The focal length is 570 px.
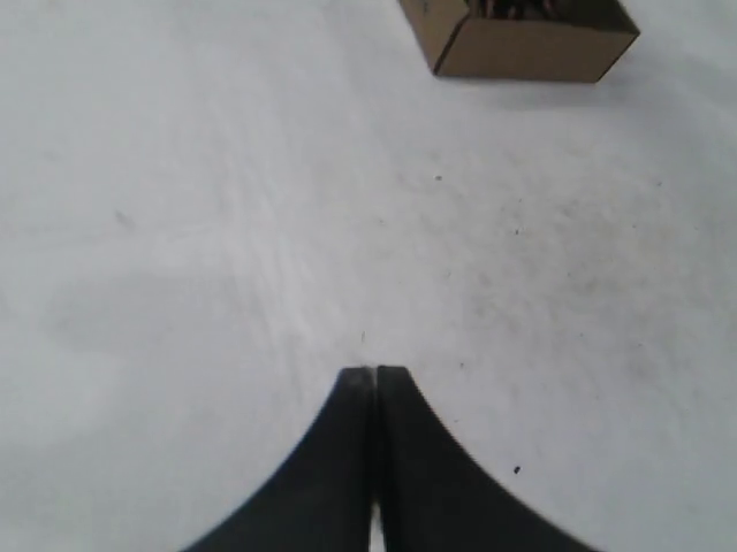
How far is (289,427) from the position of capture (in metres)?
0.231

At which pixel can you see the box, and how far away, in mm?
[518,48], 395 mm

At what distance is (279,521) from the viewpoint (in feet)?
0.218

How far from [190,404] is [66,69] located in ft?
0.620

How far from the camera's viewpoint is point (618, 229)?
364mm

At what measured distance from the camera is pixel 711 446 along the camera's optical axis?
0.295 meters

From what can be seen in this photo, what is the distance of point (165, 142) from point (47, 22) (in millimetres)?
99

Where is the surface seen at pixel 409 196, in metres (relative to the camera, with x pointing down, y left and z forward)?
(-0.032, -0.023, 0.322)

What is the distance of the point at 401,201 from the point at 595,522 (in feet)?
0.593

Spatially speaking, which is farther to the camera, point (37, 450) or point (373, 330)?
point (373, 330)

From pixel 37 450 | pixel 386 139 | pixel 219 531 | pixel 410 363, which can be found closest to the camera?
pixel 219 531

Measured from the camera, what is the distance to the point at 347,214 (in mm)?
301

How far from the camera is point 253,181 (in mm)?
293

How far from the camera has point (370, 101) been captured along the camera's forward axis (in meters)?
0.355

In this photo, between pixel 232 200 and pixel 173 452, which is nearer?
pixel 173 452

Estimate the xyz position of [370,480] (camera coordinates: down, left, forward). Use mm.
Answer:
(40, 0, 99)

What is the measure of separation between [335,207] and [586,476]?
0.177 m

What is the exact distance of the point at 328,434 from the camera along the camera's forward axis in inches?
3.48

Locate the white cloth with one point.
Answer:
(207, 230)
